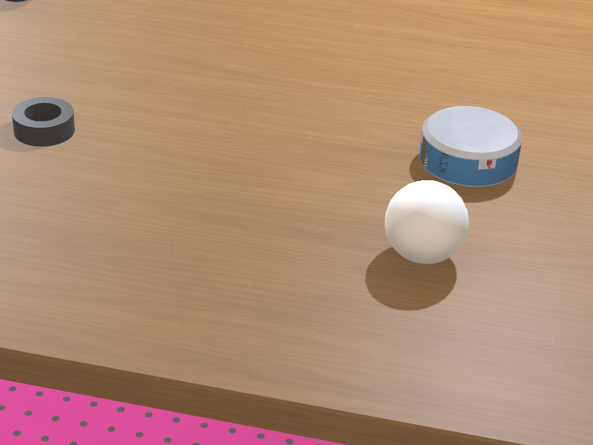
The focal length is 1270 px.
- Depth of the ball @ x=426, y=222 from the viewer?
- 0.934 m
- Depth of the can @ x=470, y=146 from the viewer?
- 1.053 m
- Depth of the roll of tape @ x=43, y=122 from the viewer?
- 1.088 m
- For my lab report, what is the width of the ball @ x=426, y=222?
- 0.062 m
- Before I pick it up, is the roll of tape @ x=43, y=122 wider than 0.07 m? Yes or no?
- no
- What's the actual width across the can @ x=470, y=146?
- 0.082 m
